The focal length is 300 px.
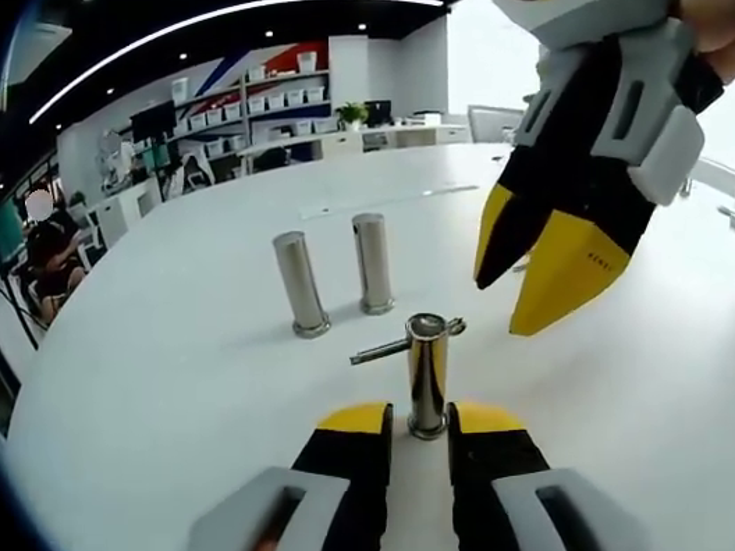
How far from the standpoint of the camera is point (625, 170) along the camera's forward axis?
2.25 inches

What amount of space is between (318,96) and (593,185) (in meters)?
5.49

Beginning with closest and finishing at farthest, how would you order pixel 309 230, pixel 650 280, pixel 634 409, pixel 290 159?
pixel 634 409 < pixel 650 280 < pixel 309 230 < pixel 290 159

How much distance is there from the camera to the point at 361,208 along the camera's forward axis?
0.41 metres

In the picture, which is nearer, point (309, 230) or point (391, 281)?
point (391, 281)

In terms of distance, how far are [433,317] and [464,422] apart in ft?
0.12

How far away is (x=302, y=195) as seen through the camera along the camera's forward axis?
51.5 centimetres

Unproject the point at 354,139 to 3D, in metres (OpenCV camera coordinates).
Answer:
(-0.169, -1.377, 2.797)

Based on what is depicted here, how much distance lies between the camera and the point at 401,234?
1.021ft

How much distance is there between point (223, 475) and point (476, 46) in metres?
4.36

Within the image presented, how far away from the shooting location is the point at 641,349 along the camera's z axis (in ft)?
0.41

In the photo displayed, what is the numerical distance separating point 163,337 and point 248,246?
162mm

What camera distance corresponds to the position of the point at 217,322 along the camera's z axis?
212mm

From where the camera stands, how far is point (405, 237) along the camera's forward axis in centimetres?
30.5

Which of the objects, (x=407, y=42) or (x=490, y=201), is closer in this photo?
(x=490, y=201)

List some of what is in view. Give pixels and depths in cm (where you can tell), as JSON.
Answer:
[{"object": "held pin", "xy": [428, 352], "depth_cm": 9.3}, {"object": "cotter pin", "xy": [384, 349]}]

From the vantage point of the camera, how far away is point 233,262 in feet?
0.99

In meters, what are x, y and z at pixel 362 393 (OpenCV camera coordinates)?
(-0.004, 0.061, 0.145)
